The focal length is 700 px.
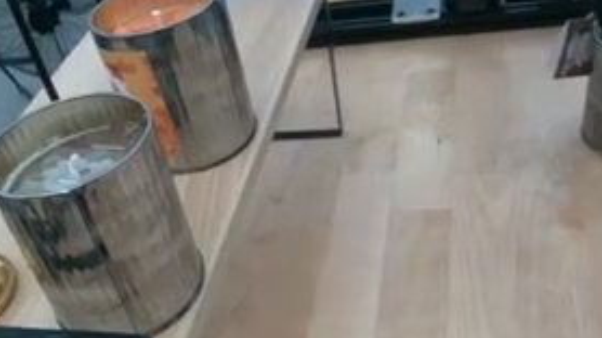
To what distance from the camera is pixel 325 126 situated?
68.6 centimetres

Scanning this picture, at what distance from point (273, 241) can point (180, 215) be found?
0.848ft

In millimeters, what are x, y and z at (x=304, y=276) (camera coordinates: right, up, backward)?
(1, -82, -531)

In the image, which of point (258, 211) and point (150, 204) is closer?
point (150, 204)

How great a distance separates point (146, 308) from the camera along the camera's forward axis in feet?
0.984

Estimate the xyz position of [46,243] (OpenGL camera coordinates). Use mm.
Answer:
(-103, -30, -273)

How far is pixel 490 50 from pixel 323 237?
300 millimetres

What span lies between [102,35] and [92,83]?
16.9 cm

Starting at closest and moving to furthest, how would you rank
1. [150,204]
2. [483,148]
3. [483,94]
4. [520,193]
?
[150,204], [520,193], [483,148], [483,94]

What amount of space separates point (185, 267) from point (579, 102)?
45.6 cm

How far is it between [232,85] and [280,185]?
0.783 feet

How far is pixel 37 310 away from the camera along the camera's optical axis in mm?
334

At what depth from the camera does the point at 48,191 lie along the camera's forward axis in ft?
0.900

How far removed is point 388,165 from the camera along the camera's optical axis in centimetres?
62.1

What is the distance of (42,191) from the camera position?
0.276 meters

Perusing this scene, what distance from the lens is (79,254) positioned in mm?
275

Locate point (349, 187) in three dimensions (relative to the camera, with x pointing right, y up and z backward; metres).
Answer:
(0.040, -0.017, -0.607)

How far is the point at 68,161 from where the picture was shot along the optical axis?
0.942 ft

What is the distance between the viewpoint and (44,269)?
285mm

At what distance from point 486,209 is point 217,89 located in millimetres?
264

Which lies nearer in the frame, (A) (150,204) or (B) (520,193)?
(A) (150,204)

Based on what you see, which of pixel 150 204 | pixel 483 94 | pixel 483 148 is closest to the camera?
pixel 150 204
